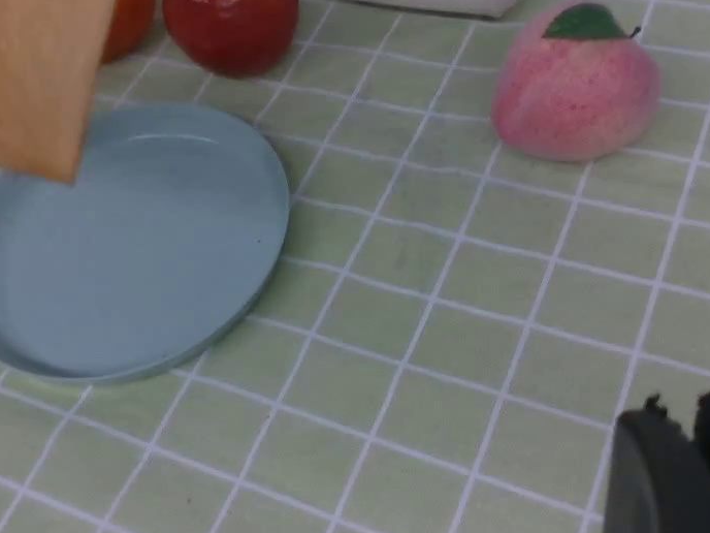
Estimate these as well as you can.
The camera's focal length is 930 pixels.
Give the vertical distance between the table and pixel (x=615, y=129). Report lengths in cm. 3.9
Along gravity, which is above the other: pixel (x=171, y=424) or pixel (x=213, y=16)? pixel (x=213, y=16)
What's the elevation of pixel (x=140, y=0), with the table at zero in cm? 3.7
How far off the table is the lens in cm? 38.1
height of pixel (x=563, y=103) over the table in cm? 5.6
